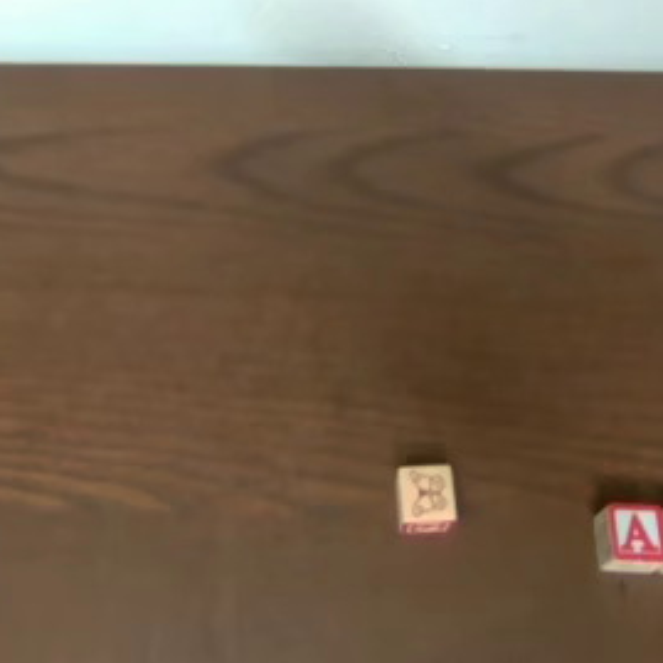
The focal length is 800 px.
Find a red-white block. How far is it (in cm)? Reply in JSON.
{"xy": [632, 531], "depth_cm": 43.0}
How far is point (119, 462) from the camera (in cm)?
48.2
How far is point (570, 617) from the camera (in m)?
0.436
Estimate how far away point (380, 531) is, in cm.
46.1
